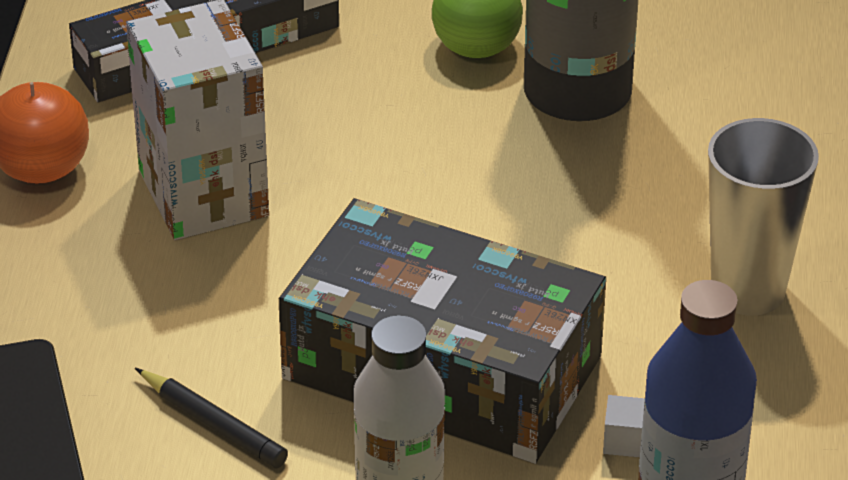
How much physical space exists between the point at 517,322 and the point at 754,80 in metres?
0.372

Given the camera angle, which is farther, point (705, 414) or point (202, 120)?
point (202, 120)

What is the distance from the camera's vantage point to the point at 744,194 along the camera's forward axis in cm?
168.0

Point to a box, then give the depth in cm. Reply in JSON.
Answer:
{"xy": [471, 311], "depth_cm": 165.7}

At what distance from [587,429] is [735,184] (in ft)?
0.569

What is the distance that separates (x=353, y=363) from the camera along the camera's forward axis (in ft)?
5.489

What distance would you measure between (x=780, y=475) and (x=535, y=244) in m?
0.250

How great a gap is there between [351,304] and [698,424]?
256 mm

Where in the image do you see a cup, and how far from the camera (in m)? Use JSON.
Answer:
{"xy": [758, 207], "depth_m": 1.685}

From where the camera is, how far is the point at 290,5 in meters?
1.945

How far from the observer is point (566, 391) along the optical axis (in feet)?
5.491

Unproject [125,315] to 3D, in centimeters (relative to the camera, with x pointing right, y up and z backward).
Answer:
(-18.9, -4.8, -175.4)

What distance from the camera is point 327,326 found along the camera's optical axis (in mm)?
1663

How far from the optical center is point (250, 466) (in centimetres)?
165.6

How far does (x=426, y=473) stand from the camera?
1.578 meters

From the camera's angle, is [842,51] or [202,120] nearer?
[202,120]

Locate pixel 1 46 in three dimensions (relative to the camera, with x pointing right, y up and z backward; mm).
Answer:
(-531, 243, -3482)

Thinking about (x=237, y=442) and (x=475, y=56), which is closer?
(x=237, y=442)

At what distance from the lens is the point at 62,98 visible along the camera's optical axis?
1824mm
